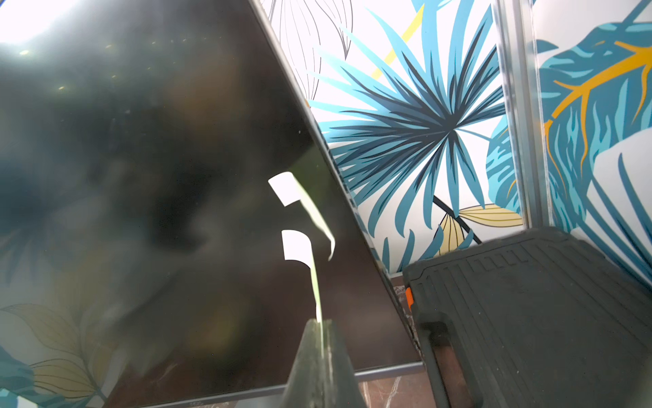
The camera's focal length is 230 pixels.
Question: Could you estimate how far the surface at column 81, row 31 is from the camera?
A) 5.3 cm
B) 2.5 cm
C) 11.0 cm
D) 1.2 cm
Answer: C

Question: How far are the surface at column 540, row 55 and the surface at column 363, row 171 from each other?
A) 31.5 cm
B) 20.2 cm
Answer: A

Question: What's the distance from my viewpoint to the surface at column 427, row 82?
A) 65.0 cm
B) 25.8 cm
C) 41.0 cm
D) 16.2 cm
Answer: C

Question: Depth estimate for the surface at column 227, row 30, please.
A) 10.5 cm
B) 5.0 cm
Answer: A

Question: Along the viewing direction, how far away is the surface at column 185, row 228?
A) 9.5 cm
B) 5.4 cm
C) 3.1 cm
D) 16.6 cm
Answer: D

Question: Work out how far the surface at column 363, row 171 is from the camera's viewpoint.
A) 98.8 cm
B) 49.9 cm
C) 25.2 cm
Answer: B

